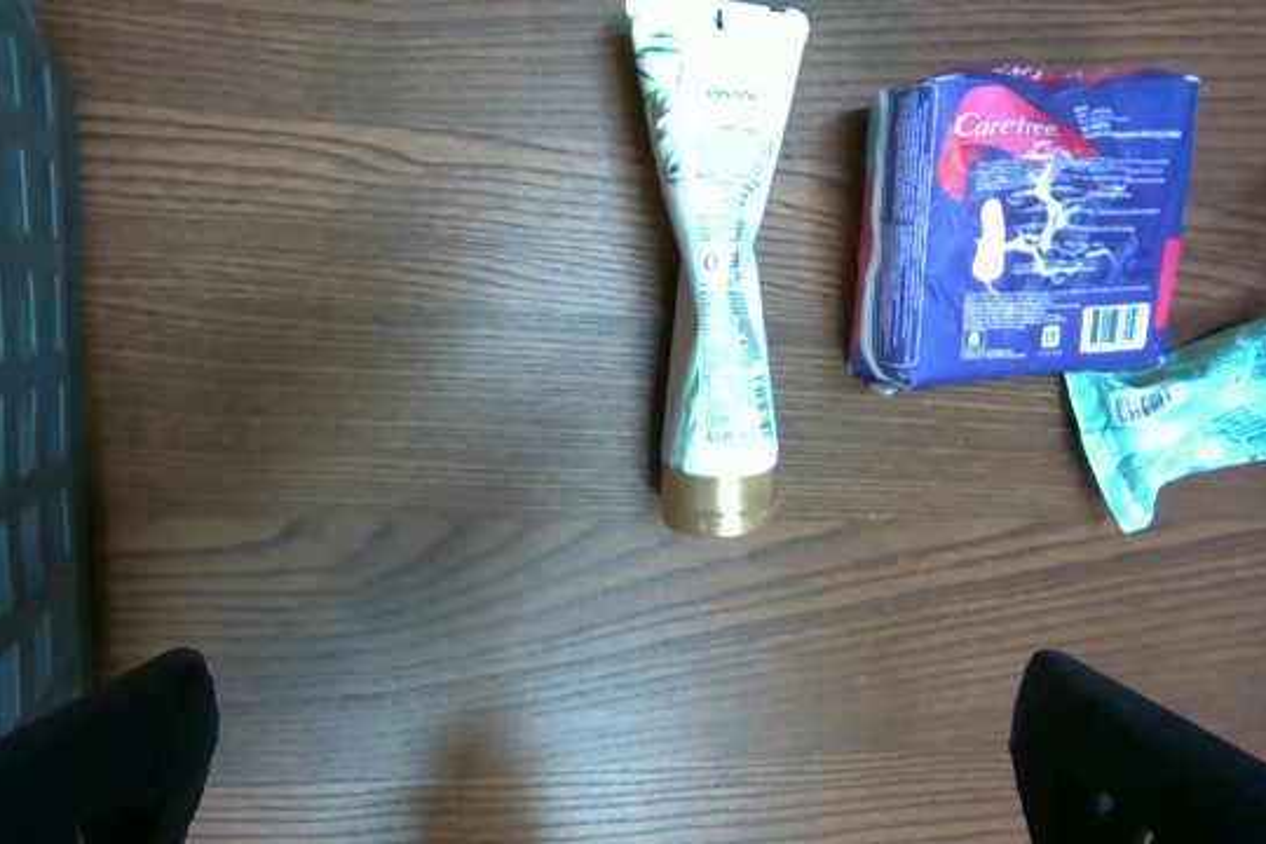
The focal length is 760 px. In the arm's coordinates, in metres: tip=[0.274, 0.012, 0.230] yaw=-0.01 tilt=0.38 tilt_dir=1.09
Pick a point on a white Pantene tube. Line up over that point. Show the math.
White Pantene tube: pixel (716, 48)
Where the gripper would land: (499, 439)
Gap right in the image ≈ 0.079 m
Gap up in the image ≈ 0.153 m
Image right, in the arm's axes = (cos(yaw), sin(yaw)) = (cos(-0.01), sin(-0.01)) = (1.000, -0.010)
Image up, in the arm's axes = (-sin(yaw), cos(yaw)) = (0.010, 1.000)
Move = gap right × image right + gap up × image up = 0.079 × (1.000, -0.010) + 0.153 × (0.010, 1.000) = (0.081, 0.152) m
New position = tip + move = (0.274, 0.012) + (0.081, 0.152) = (0.355, 0.164) m
Distance to move = √(0.081² + 0.152²) = 0.172 m
Already lined up (within 0.02 m)? 0.172 ≥ 0.02, so no
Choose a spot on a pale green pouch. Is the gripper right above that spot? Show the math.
Pale green pouch: pixel (1199, 413)
Where the gripper would land: (499, 439)
Gap right in the image ≈ 0.325 m
Gap up in the image ≈ 0.011 m
Image right, in the arm's axes = (cos(yaw), sin(yaw)) = (cos(-0.01), sin(-0.01)) = (1.000, -0.010)
Image up, in the arm's axes = (-sin(yaw), cos(yaw)) = (0.010, 1.000)
Move = gap right × image right + gap up × image up = 0.325 × (1.000, -0.010) + 0.011 × (0.010, 1.000) = (0.325, 0.008) m
New position = tip + move = (0.274, 0.012) + (0.325, 0.008) = (0.599, 0.020) m
Distance to move = √(0.325² + 0.008²) = 0.325 m
Lined up (within 0.02 m)? 0.325 ≥ 0.02, so no
